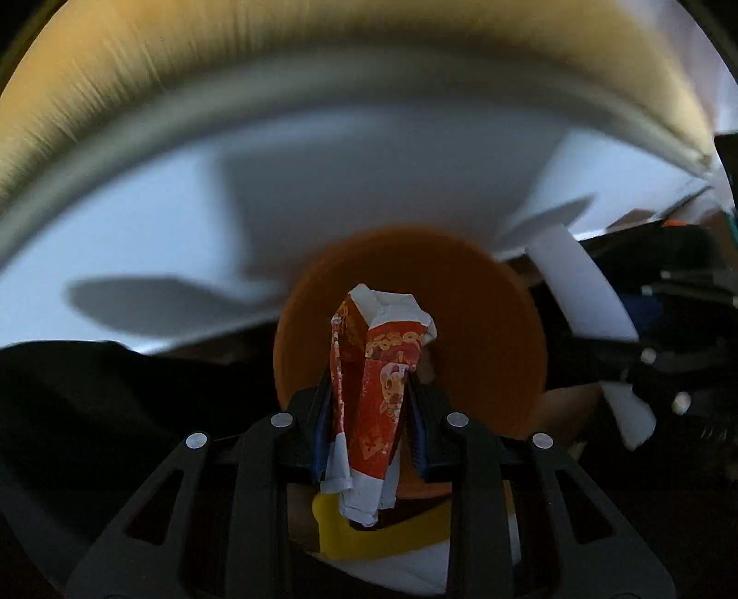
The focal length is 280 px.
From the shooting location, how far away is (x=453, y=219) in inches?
10.30

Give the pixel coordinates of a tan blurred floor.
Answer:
(323,14)

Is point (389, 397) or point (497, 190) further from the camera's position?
point (497, 190)

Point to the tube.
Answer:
[586,295]

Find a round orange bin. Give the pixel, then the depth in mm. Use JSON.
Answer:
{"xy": [485, 323], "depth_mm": 310}

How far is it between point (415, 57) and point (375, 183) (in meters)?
0.09

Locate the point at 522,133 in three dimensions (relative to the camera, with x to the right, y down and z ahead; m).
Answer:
(0.104, -0.114, 0.150)

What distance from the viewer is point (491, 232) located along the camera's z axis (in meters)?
0.33

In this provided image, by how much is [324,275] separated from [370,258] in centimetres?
4.9

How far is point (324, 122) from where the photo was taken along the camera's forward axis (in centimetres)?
11.4

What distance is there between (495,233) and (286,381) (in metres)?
0.29

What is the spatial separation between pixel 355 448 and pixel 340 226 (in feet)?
0.55

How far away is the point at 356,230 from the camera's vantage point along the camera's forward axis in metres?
0.23

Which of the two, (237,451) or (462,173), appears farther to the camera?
(462,173)

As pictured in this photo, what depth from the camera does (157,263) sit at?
6.44 inches

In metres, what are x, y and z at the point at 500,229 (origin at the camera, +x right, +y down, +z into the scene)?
(0.160, -0.088, 0.321)

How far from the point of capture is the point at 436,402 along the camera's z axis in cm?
8.8

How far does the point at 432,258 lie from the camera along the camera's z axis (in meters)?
0.28

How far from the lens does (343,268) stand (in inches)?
9.46

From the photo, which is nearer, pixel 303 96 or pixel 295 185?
pixel 303 96
